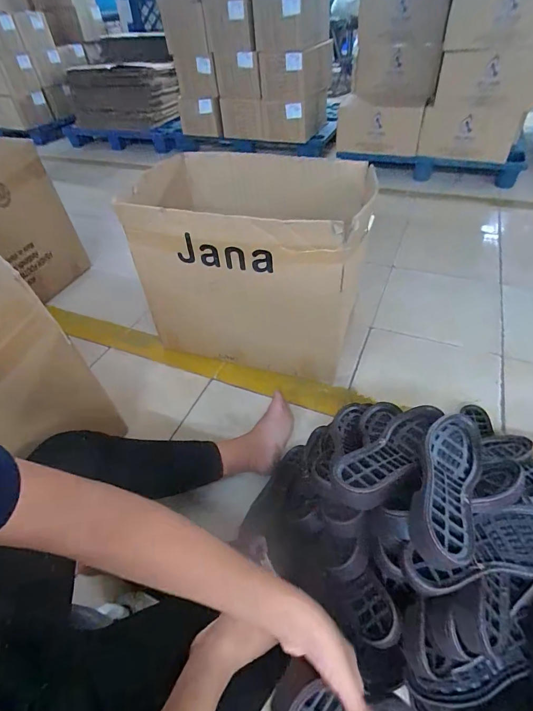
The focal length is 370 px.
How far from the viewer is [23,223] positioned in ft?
4.02

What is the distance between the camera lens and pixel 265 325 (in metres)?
1.01

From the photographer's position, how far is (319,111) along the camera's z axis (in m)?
2.16

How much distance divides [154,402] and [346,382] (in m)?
0.59

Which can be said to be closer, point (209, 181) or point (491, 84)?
point (209, 181)

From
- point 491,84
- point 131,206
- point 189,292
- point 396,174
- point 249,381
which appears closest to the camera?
point 131,206

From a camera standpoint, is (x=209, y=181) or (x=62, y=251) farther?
(x=62, y=251)

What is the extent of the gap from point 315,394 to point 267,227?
52.2cm

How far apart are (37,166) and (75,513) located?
1528 mm

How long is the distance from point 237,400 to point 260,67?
1919 mm

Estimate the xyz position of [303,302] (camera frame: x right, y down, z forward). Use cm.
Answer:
(9.3, -13.5, 92.5)

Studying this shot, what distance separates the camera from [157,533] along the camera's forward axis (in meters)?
0.37

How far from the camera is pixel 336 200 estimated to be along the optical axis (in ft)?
3.52

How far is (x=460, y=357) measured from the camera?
114.0 centimetres

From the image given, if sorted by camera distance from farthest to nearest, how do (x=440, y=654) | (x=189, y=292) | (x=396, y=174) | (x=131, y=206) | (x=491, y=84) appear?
(x=396, y=174)
(x=491, y=84)
(x=189, y=292)
(x=131, y=206)
(x=440, y=654)

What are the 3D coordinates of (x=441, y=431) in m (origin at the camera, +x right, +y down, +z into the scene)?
(0.273, 0.118, 0.579)

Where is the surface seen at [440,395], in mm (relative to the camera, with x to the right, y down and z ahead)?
(494, 112, 1048)

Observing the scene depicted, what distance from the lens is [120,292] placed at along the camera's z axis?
1434mm

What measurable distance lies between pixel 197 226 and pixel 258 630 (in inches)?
29.14

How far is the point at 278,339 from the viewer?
1.04m

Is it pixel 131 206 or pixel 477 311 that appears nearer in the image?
pixel 131 206

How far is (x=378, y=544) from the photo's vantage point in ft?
1.86

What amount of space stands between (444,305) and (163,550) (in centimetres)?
144.2
